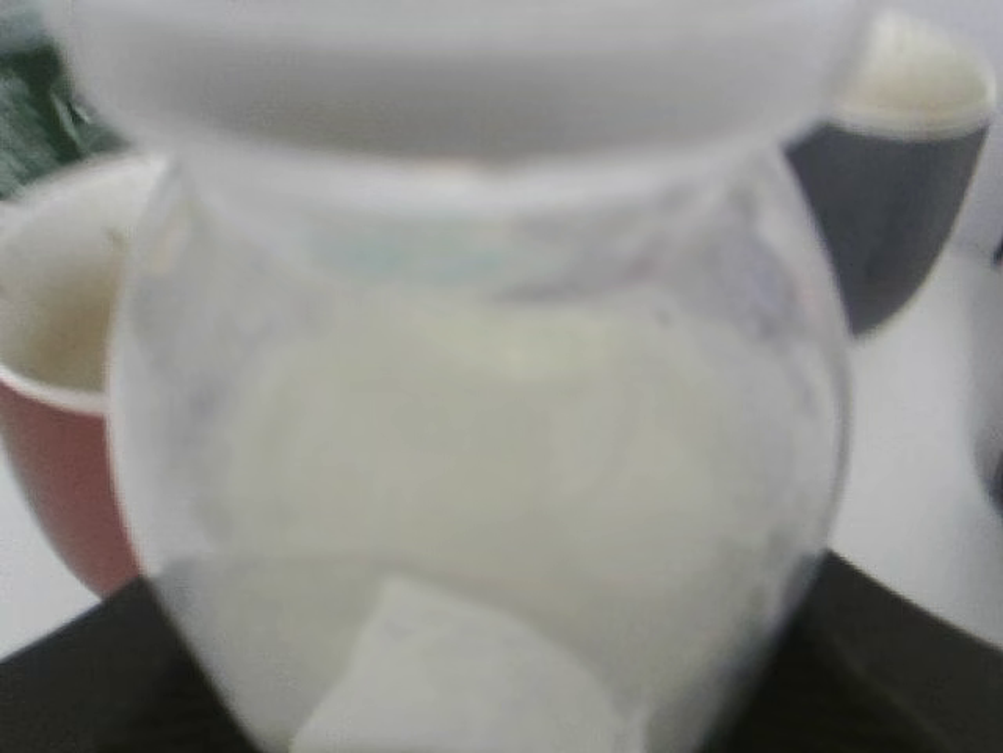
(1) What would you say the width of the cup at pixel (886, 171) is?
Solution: 3.0 inches
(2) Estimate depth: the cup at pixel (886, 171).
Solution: 8.6 inches
